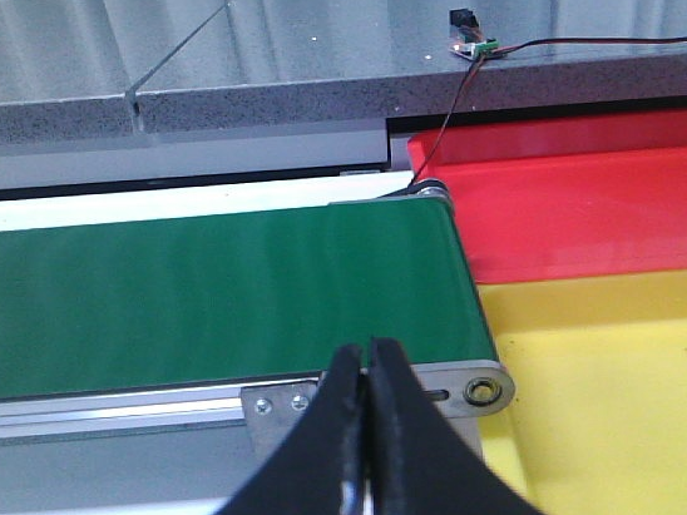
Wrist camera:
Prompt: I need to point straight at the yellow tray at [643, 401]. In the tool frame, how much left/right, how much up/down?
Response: 5.5 in right, 5.0 in down.

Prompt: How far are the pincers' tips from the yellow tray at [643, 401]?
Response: 10.0 in.

